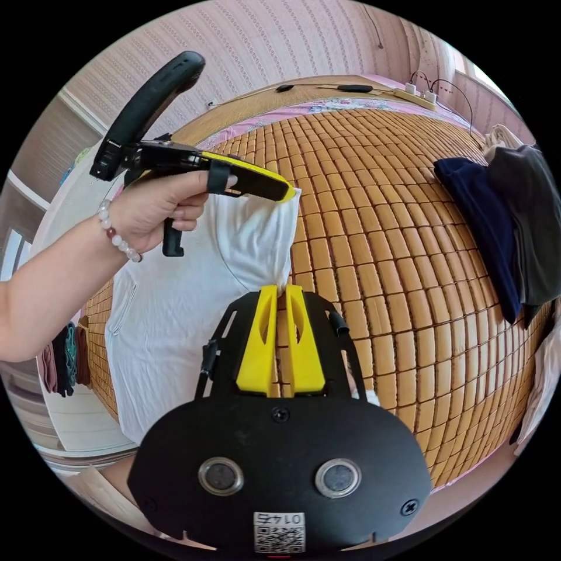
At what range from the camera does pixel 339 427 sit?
0.126ft

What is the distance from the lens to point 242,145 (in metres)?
0.313

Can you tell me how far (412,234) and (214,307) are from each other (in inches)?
10.26

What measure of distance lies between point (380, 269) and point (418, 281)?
45 millimetres

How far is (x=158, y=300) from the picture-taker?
243 millimetres

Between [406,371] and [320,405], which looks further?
[406,371]

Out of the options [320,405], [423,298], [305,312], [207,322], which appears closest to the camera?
[320,405]

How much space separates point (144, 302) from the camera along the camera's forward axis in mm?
255

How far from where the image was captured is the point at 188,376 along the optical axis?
7.18 inches

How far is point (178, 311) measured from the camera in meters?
0.219

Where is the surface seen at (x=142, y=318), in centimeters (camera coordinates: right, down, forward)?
(-26.9, 6.2, 24.5)

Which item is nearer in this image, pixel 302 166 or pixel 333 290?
pixel 333 290

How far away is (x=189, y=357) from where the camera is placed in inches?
7.47

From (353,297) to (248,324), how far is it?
0.114 m

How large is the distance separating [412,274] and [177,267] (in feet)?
1.103

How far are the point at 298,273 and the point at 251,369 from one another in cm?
13.0

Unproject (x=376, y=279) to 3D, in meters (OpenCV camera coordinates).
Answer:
(0.097, -0.007, 0.152)

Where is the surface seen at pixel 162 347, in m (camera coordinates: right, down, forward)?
(-0.192, 0.098, 0.211)

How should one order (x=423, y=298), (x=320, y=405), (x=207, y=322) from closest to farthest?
(x=320, y=405) < (x=423, y=298) < (x=207, y=322)

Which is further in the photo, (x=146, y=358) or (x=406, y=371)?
(x=146, y=358)

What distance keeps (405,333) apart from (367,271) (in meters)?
0.075

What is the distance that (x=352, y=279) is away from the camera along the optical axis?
0.160m

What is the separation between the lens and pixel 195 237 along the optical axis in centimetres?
25.1
